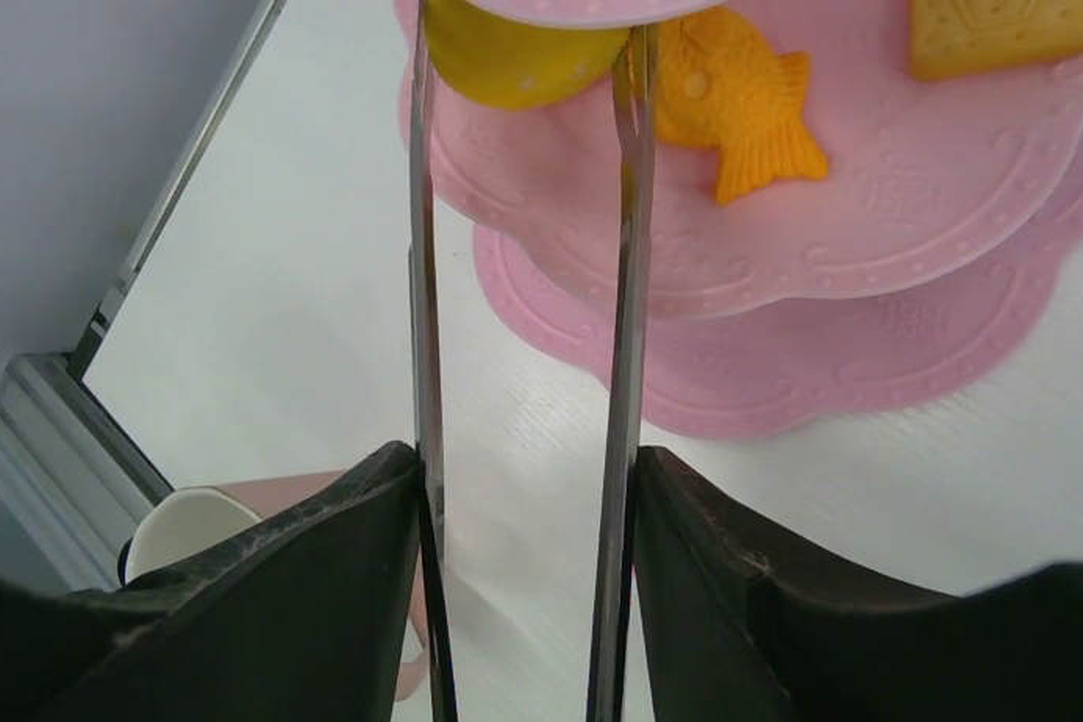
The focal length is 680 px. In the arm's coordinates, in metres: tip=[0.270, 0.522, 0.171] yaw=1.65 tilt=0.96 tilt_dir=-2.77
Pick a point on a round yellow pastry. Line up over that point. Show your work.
Round yellow pastry: pixel (514, 66)
Spot straight below the gripper: (660, 423)
Error right in the picture ≈ 0.001 m
Error up in the picture ≈ 0.084 m
Picture right, in the arm's axes = (cos(yaw), sin(yaw)) = (cos(1.65), sin(1.65)) = (-0.079, 0.997)
Picture up, in the arm's axes = (-sin(yaw), cos(yaw)) = (-0.997, -0.079)
Move = error right · picture right + error up · picture up = 0.001 · (-0.079, 0.997) + 0.084 · (-0.997, -0.079) = (-0.084, -0.006) m
New position = tip + move = (0.270, 0.522) + (-0.084, -0.006) = (0.186, 0.516) m
Distance to move = √((-0.084)² + (-0.006)²) = 0.084 m
Already lined up (within 0.02 m)? 0.084 ≥ 0.02, so no
